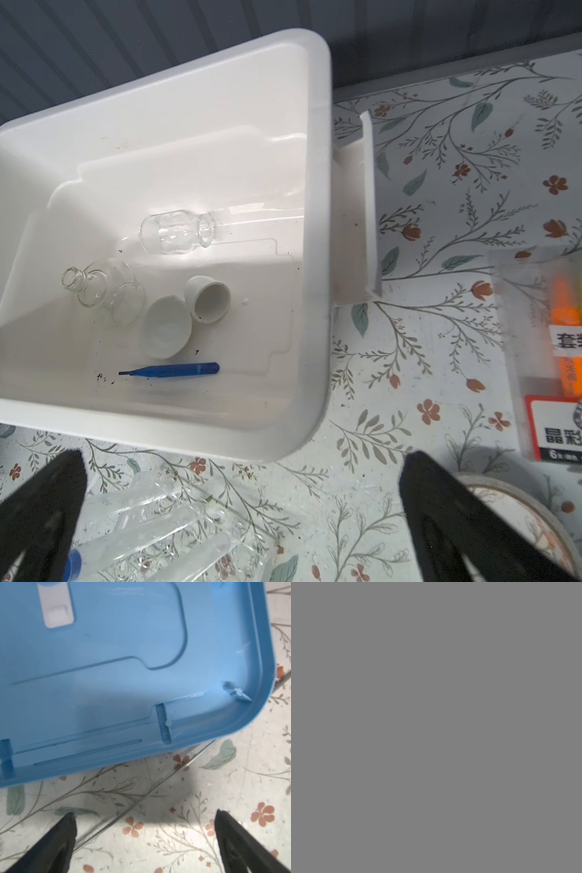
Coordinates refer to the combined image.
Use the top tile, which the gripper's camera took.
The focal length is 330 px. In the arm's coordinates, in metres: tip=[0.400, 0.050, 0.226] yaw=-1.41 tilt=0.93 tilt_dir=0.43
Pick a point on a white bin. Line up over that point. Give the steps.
White bin: pixel (319, 253)
Where the gripper would land: (276, 460)
Error right in the picture ≈ 0.025 m
Error up in the picture ≈ 0.081 m
Picture right, in the arm's axes = (cos(yaw), sin(yaw)) = (cos(-1.41), sin(-1.41)) = (0.160, -0.987)
Picture up, in the arm's axes = (-sin(yaw), cos(yaw)) = (0.987, 0.160)
Move = error right × picture right + error up × picture up = 0.025 × (0.160, -0.987) + 0.081 × (0.987, 0.160) = (0.084, -0.012) m
Goal = tip + move = (0.400, 0.050) + (0.084, -0.012) = (0.484, 0.038) m
Length of the move = √(0.084² + (-0.012)²) = 0.085 m
Lined up before the move (within 0.02 m)? 0.085 ≥ 0.02, so no
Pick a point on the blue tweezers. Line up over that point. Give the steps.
Blue tweezers: pixel (172, 370)
Where the gripper would land: (276, 460)
Error right in the picture ≈ -0.150 m
Error up in the picture ≈ 0.071 m
Picture right, in the arm's axes = (cos(yaw), sin(yaw)) = (cos(-1.41), sin(-1.41)) = (0.160, -0.987)
Picture up, in the arm's axes = (-sin(yaw), cos(yaw)) = (0.987, 0.160)
Move = error right × picture right + error up × picture up = -0.150 × (0.160, -0.987) + 0.071 × (0.987, 0.160) = (0.046, 0.159) m
Goal = tip + move = (0.400, 0.050) + (0.046, 0.159) = (0.446, 0.209) m
Length of the move = √(0.046² + 0.159²) = 0.166 m
Lined up before the move (within 0.02 m)? 0.166 ≥ 0.02, so no
